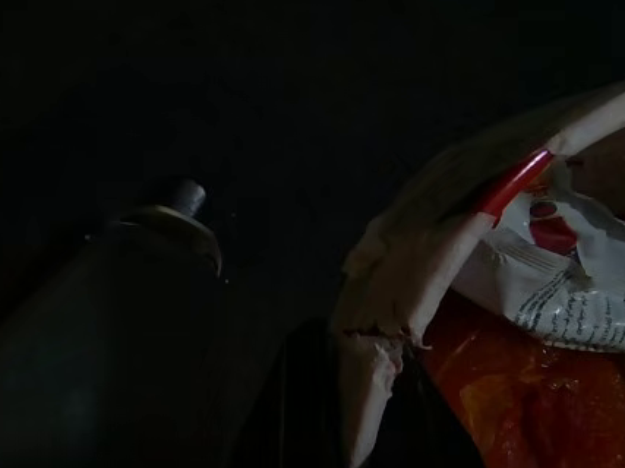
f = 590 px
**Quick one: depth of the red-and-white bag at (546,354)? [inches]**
roughly 6.0 inches

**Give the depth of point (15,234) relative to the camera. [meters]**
roughly 0.629 meters

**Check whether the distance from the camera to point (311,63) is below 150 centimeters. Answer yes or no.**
yes

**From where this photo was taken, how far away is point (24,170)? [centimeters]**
roughly 62.2 centimeters

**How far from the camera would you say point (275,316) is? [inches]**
roughly 27.5 inches

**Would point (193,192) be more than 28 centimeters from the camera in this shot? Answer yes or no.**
yes

